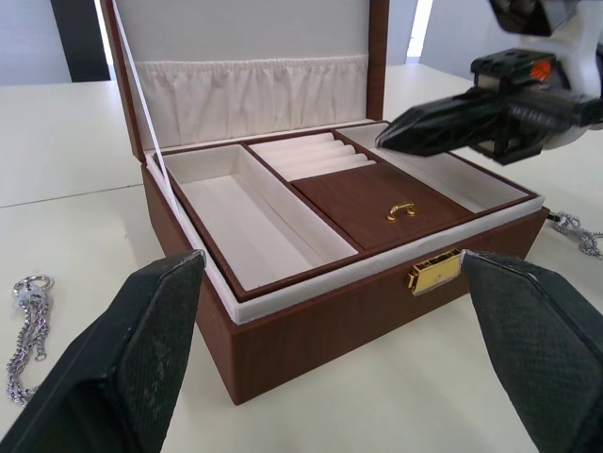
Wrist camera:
<question>quick q: the spot at 578,328 farther from cam than the spot at 431,113?</question>
<answer>No.</answer>
<question>quick q: the spot at 297,348 farther from cam than the spot at 373,341?</question>
<answer>No.</answer>
<question>quick q: the spot at 437,266 farther from cam than the spot at 211,429?</question>
<answer>Yes.</answer>
<question>Can you tell how far the spot at 442,287 is from the camera? Measure in centimetres.</question>
<answer>21.7</answer>
<question>How far is the spot at 431,113 to the spot at 578,328? Measure in centimetres.</question>
<answer>16.8</answer>
